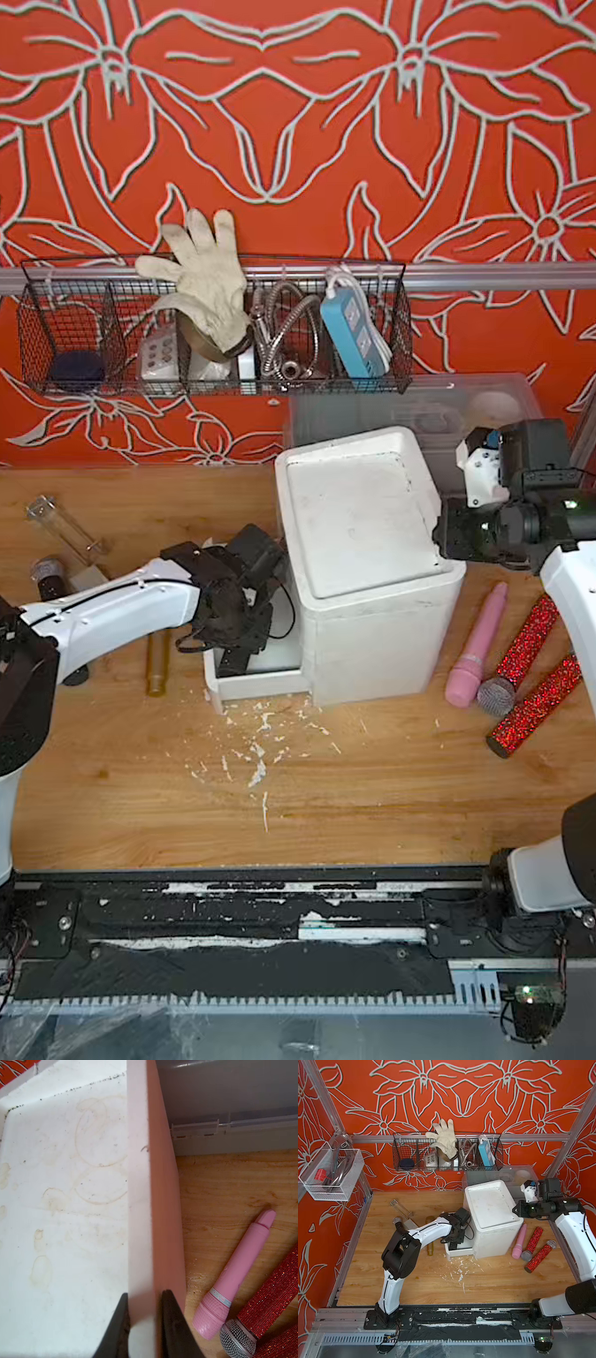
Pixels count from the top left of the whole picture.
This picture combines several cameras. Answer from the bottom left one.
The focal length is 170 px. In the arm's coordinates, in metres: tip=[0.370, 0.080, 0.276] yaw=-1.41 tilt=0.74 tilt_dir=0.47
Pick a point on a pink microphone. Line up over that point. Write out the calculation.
Pink microphone: pixel (235, 1278)
Going straight down, the gripper lands at: (149, 1300)
Gap right in the picture ≈ 0.089 m
Gap up in the picture ≈ -0.020 m (measured in the arm's xy plane; from this camera angle, the point appears above the landing spot)
Picture right, in the arm's axes = (cos(yaw), sin(yaw)) = (cos(-1.41), sin(-1.41)) = (0.160, -0.987)
Picture up, in the arm's axes = (-sin(yaw), cos(yaw)) = (0.987, 0.160)
Move = gap right × picture right + gap up × picture up = 0.089 × (0.160, -0.987) + (-0.020) × (0.987, 0.160) = (-0.006, -0.091) m
New position = tip + move = (0.370, 0.080) + (-0.006, -0.091) = (0.364, -0.011) m
Length of the move = √((-0.006)² + (-0.091)²) = 0.091 m
Lined up before moving (within 0.02 m)? 0.091 ≥ 0.02, so no
